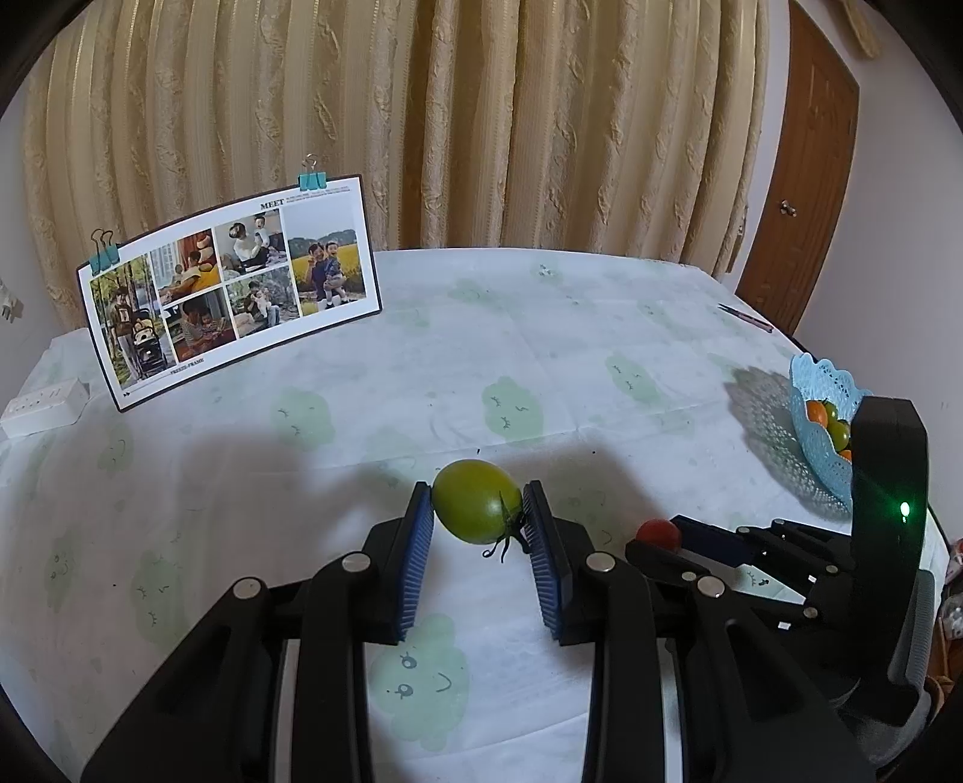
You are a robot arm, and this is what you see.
check: width of the oval green tomato @ (x=473, y=496) < 40 mm? Return a boolean. Answer: true
